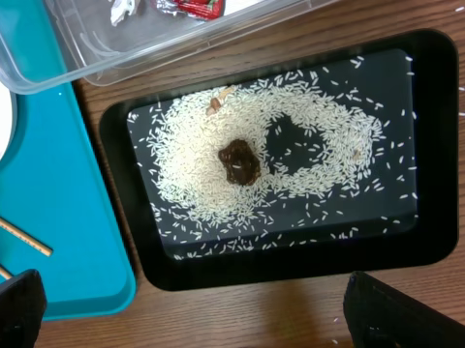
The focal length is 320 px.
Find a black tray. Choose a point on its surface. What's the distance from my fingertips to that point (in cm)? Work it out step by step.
Where the fingertips would meet: pixel (192, 287), depth ≈ 9.5 cm
Black tray: pixel (418, 246), depth ≈ 28.4 cm
Ahead = object depth − fingertip depth = 28.4 − 9.5 = 18.9 cm
Right of the fingertips ≈ 20.7 cm
Down from the fingertips ≈ 3.3 cm
Straight-line distance = √(ahead² + right² + down²) = √(18.9² + 20.7² + 3.3²) = 28.2 cm
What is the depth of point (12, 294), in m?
0.079
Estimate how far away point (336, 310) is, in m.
0.327
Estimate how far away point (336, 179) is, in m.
0.285
